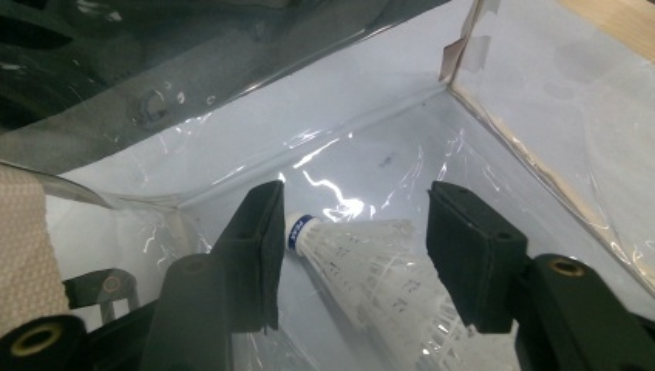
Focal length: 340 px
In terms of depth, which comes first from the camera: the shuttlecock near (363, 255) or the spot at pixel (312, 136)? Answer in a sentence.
Of the shuttlecock near (363, 255) and the spot at pixel (312, 136), the lower depth value goes to the shuttlecock near (363, 255).

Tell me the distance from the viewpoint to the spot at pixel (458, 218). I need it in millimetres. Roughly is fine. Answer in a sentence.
The spot at pixel (458, 218) sits 84 mm from the camera.

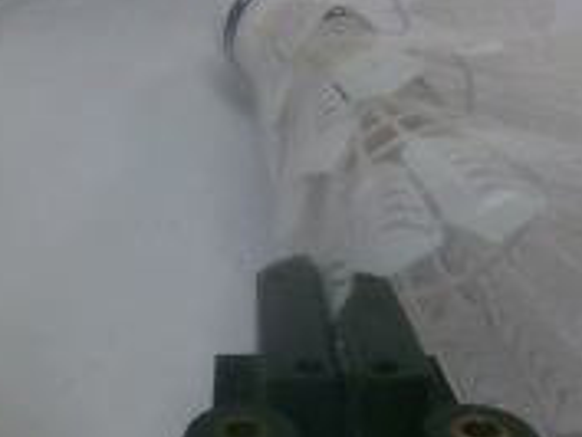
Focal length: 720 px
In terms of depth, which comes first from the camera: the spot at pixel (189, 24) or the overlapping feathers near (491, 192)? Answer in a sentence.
Of the spot at pixel (189, 24) and the overlapping feathers near (491, 192), the lower depth value goes to the overlapping feathers near (491, 192).

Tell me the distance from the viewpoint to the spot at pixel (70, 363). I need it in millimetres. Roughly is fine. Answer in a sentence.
The spot at pixel (70, 363) sits 139 mm from the camera.

